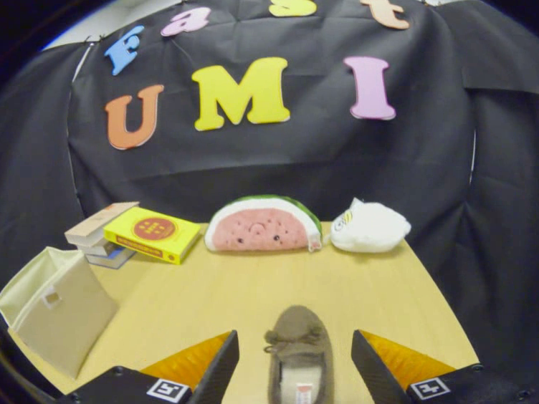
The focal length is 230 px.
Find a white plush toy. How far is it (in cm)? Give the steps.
Pixel: (370, 227)
Edge pixels: (333, 221), (406, 236)
Size in the image = √((406 − 333)² + (236 − 221)²) = 75 px
True size ≈ 18.7 cm
Depth = focal length × true size / size in the image = 230 × 18.7 / 75 = 57.3 cm
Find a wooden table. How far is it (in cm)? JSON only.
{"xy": [238, 294], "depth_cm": 43.8}
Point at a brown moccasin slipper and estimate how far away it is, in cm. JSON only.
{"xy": [299, 369], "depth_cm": 25.1}
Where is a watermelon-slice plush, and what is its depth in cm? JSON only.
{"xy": [263, 225], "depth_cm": 55.6}
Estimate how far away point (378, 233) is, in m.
0.520
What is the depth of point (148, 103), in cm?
64.5
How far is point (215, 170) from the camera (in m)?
0.797
